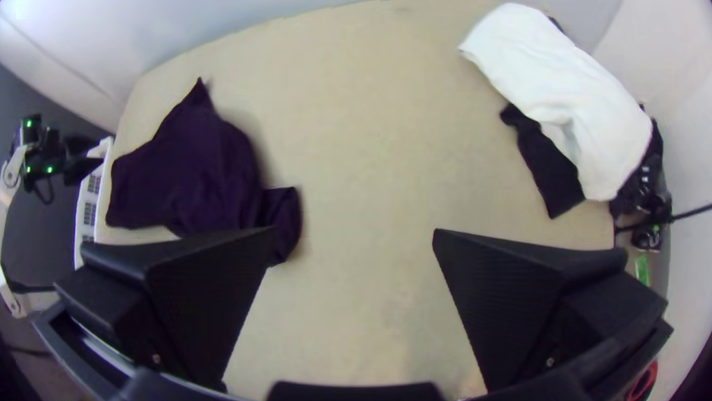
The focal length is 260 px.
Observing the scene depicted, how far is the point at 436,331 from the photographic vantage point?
0.915ft

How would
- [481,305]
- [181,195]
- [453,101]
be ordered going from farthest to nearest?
1. [181,195]
2. [453,101]
3. [481,305]

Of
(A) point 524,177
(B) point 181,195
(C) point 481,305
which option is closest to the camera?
(C) point 481,305

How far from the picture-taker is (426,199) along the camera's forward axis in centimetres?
31.1

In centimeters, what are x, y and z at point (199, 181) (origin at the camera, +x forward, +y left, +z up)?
(38.6, 26.6, 2.6)

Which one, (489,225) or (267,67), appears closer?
(489,225)

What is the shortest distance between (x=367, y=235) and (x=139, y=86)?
0.889 meters

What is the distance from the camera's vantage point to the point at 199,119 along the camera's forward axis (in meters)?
0.400

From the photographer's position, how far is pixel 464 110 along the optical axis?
316mm

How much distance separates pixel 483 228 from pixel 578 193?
14.6 centimetres

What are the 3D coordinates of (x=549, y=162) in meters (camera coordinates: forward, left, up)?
(0.267, -0.251, 0.040)

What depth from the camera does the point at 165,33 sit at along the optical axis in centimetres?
47.2

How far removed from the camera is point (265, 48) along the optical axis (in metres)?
0.432

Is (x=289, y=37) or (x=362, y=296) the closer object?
(x=362, y=296)

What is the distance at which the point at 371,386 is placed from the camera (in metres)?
0.282

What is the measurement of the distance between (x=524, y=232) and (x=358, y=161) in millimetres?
235

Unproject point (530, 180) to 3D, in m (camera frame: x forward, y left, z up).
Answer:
(0.279, -0.222, 0.019)

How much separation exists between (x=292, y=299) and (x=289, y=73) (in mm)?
361

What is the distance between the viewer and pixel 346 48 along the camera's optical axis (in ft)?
1.251

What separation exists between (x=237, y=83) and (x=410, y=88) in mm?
327

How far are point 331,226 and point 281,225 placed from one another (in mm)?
65

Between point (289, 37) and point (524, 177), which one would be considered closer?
point (524, 177)

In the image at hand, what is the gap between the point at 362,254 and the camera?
12.54 inches
